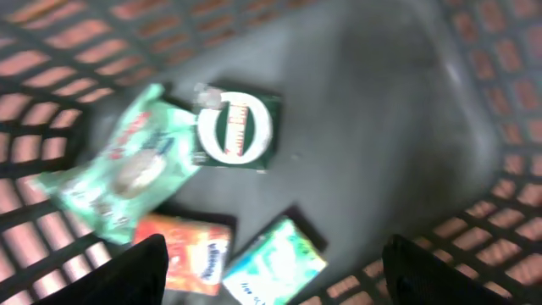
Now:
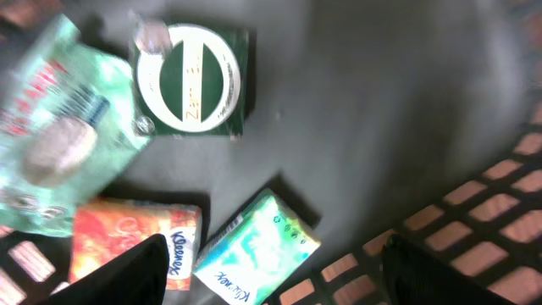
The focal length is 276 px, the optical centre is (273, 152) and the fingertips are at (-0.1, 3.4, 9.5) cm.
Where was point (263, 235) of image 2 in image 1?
[280, 251]
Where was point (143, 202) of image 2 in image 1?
[187, 219]
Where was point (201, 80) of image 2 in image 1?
[243, 128]
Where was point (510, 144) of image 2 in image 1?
[486, 188]
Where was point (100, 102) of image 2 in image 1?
[168, 140]
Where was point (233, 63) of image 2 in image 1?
[266, 118]
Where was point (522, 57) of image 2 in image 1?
[489, 119]
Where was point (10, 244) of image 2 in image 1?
[88, 244]
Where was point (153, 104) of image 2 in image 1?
[206, 143]
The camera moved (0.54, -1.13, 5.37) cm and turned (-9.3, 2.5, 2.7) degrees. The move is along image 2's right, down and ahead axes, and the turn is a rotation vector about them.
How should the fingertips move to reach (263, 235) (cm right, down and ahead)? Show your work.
Same point in image 1: (280, 251)
Lens distortion: small
Corrected for the turn = (280, 251) rotated by (9.3, -2.5, -2.7) degrees = (271, 203)
Disparity in y = 203 − 235 = -32 px
Pixels from centre = 203 − 152 = 51 px
Depth = (focal length × move down − pixels from centre × move ahead) / disparity = (276 × (-1.13) − 51 × 5.37) / (-32) = (-311.88 − 273.87) / (-32) = -585.75 / (-32) = 18.3 cm
Right of the camera = (x − centre x) × depth / focal length = (263 − 273) × 18.3 / 276 = -0.7 cm
Down from the camera = (y − centre y) × depth / focal length = (235 − 152) × 18.3 / 276 = 5.5 cm
From the fingertips = (right, down, depth) − fingertips = (-0.7, 5.5, 18.3) − (-0.1, 3.4, 9.5) = (-0.6, 2.1, 8.8) cm
If I closed now, would that point be between the fingertips? no
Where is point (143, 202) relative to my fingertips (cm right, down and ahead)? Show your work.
Same point in image 1: (187, 219)
Lens distortion: small
Corrected for the turn = (187, 219) rotated by (9.3, -2.5, -2.7) degrees = (178, 178)
Disparity in x = 178 − 143 = 35 px
Pixels from centre = 178 − 273 = -95 px
Depth = (focal length × move right − pixels from centre × move ahead) / disparity = (276 × 0.54 − (-95) × 5.37) / 35 = (149.04 − (-510.15)) / 35 = 659.19 / 35 = 18.8 cm
Right of the camera = (x − centre x) × depth / focal length = (143 − 273) × 18.8 / 276 = -8.9 cm
Down from the camera = (y − centre y) × depth / focal length = (202 − 152) × 18.8 / 276 = 3.4 cm
From the fingertips = (right, down, depth) − fingertips = (-8.9, 3.4, 18.8) − (-0.1, 3.4, 9.5) = (-8.8, 0.0, 9.3) cm
If I closed now, would that point be between the fingertips? no
